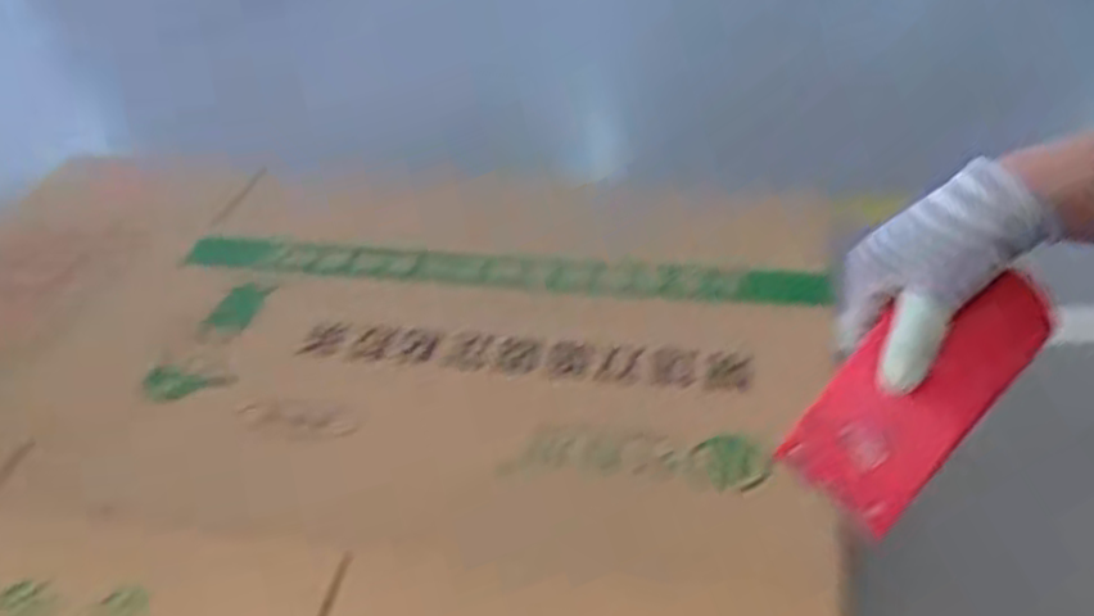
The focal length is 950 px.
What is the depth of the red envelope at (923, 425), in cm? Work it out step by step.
Endpoints: (1015, 268), (828, 490)
Physical span ≈ 16.1 cm
Span in the image = √((1015 − 828)² + (490 − 268)²) = 290 px
Distance = focal length × physical span ÷ span in the image = 950 × 16.1 ÷ 290 = 52.7 cm
